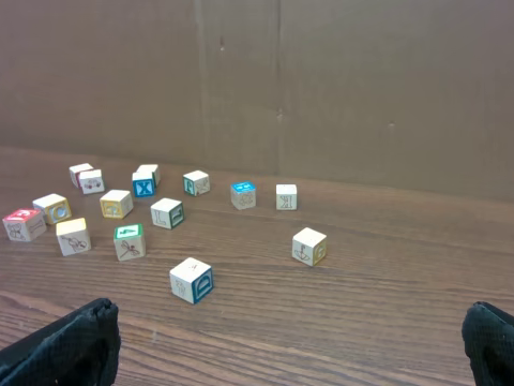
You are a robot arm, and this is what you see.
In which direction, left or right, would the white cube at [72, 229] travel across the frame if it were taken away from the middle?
left

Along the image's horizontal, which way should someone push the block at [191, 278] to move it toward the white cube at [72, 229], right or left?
left

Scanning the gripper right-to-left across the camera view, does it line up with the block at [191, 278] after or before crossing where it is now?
after

